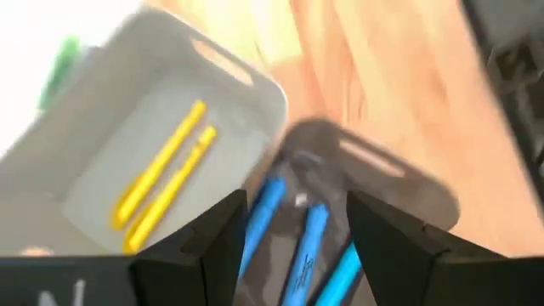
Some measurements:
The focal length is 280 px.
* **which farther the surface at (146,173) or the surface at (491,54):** surface at (491,54)
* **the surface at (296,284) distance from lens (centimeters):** 24.2
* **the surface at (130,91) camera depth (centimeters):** 25.0
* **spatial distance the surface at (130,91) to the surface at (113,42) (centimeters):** 5.7
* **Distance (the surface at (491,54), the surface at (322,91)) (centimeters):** 19.3
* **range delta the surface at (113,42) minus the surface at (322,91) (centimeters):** -8.6
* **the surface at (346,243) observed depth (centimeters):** 26.2
